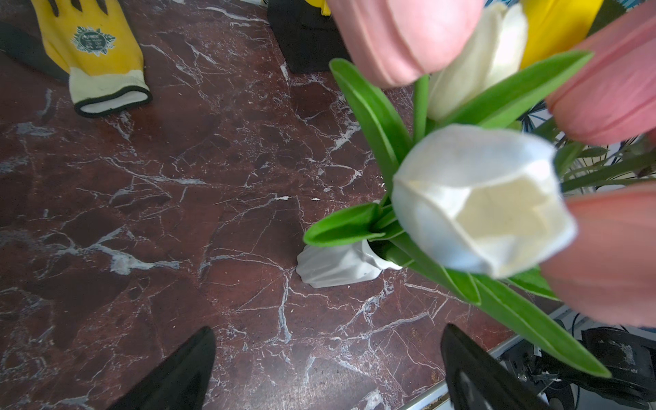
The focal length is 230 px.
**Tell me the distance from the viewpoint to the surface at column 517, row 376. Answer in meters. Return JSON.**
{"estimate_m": 0.401}

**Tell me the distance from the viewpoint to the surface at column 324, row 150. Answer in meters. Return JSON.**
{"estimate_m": 0.413}

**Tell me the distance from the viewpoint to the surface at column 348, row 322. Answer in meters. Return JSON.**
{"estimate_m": 0.329}

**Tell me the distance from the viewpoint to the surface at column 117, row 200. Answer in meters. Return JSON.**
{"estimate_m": 0.274}

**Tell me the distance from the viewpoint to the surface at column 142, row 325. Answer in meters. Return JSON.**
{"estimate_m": 0.247}

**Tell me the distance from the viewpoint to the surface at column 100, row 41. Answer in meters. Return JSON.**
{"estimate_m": 0.312}

